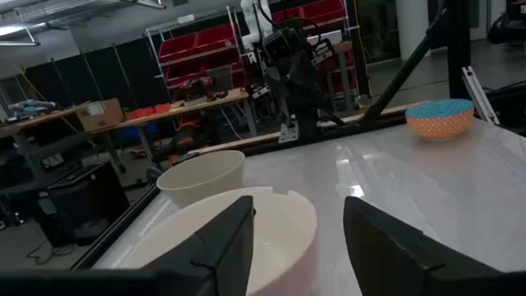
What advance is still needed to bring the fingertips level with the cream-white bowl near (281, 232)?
0.20 metres
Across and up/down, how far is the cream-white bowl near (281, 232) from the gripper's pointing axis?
0.01 metres to the left and 0.14 metres down
